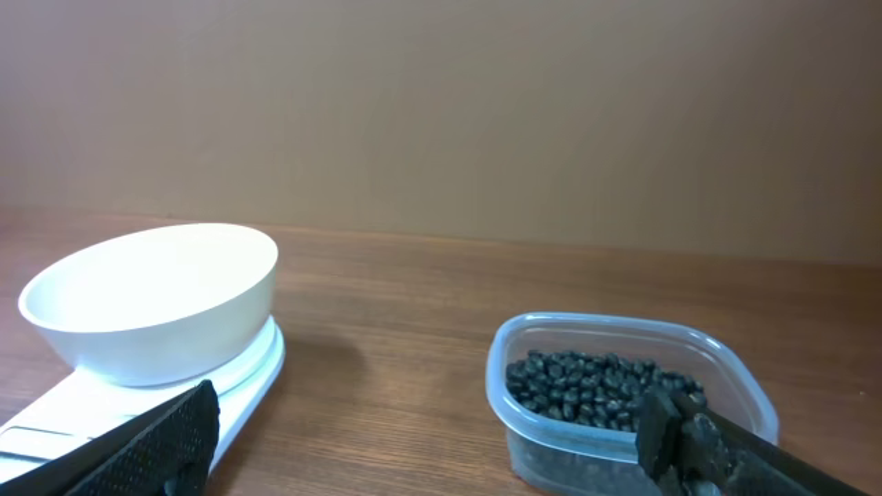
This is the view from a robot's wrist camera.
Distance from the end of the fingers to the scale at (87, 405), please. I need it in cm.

~33.8 centimeters

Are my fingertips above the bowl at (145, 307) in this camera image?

no

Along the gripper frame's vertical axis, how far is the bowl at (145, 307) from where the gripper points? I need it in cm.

13.9 centimeters down

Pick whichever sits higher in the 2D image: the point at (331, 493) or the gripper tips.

the gripper tips

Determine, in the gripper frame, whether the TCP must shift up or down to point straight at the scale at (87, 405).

down

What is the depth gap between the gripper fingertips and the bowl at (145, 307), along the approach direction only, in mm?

~259 millimeters

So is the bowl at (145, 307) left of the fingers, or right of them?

left

